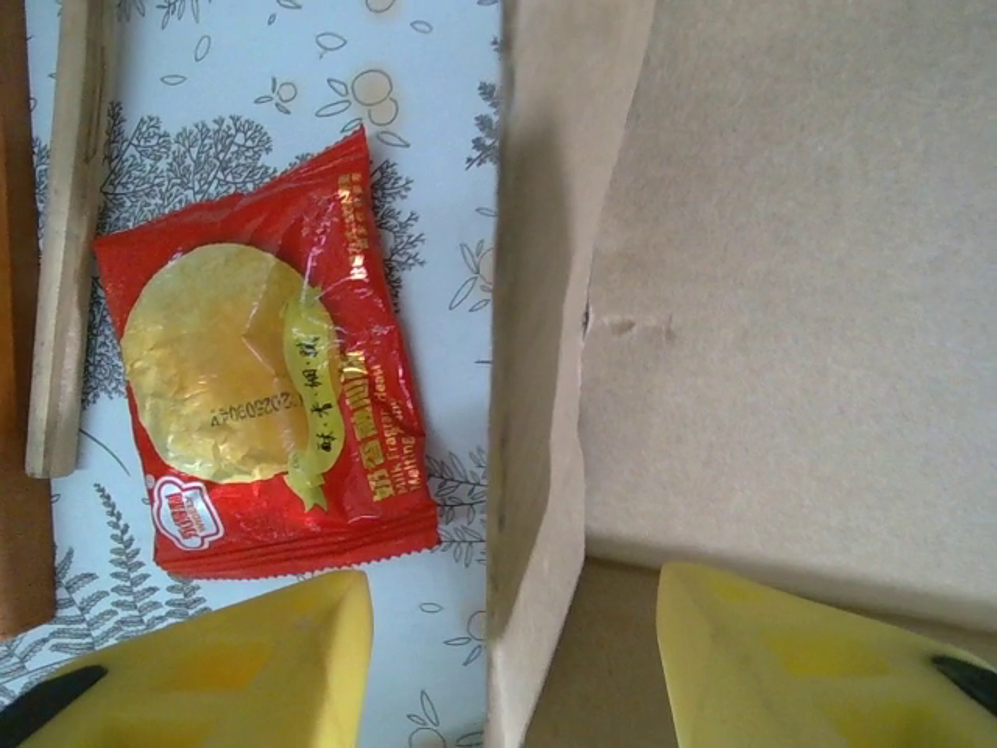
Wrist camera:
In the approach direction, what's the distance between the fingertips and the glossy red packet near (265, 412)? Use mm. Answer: 63 mm ahead.
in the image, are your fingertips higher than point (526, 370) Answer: No.
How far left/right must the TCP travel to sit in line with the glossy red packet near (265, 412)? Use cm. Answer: That's 6.2 cm left.
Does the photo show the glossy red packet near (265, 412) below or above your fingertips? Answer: The glossy red packet near (265, 412) appears above the fingertips in the photo.
